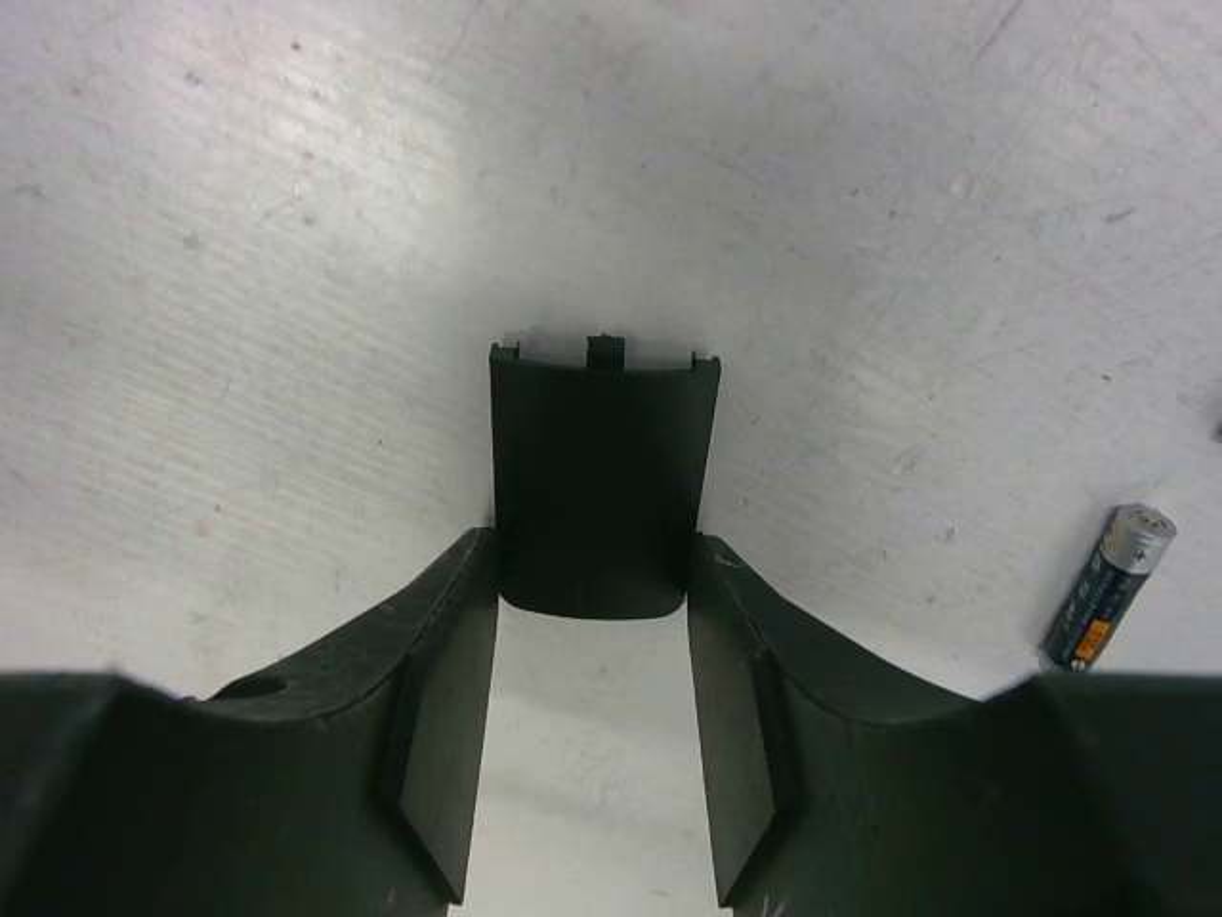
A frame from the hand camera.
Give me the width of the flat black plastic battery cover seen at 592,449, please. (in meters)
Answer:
Best guess: 0.037 meters.
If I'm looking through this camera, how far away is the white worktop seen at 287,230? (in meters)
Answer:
0.119 meters, roughly.
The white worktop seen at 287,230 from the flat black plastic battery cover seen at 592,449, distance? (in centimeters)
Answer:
Approximately 6.1 centimeters.
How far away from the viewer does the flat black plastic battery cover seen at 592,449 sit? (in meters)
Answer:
0.129 meters from the camera.
